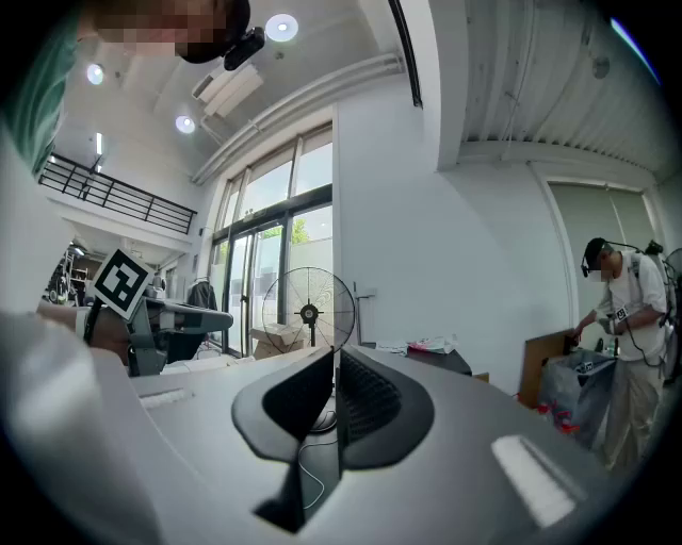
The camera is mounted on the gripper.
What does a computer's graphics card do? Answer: It processes and produces the images shown on the screen.
Range to the surface at (231, 302) (centimeters)? No need to be exact. Answer: 274 cm.
If I'm looking through this camera, how far away is the surface at (317, 164) (centimeters)? No need to be exact. Answer: 242 cm.
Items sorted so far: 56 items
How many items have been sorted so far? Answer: So far, 56 items have been sorted.
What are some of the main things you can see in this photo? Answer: Two people, a fan, tall windows, a railing, a bin and ceiling lights
please estimate depth for the machine near (447, 363)
Give it in centimeters. No need to be exact. Answer: 58 cm.
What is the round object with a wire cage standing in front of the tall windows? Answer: A fan
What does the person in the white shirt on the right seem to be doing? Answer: They seem to be reaching toward a lined bin, perhaps to handle something in it.
